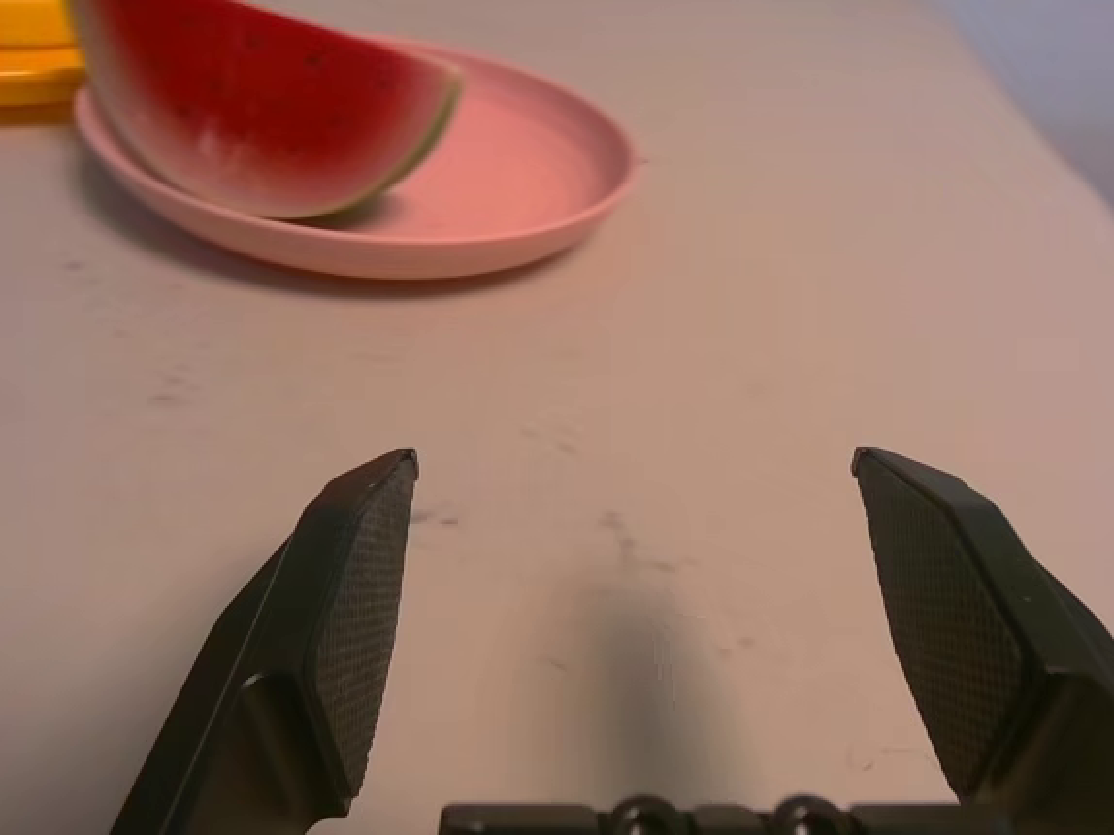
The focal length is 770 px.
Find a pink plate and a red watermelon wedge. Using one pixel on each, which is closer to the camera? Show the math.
Pink plate: pixel (532, 164), depth ≈ 31.1 cm
Red watermelon wedge: pixel (274, 115), depth ≈ 23.6 cm
Depths: 23.6 < 31.1
Answer: red watermelon wedge
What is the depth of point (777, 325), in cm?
27.2
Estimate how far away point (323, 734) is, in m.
0.083
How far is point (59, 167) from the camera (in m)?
0.264
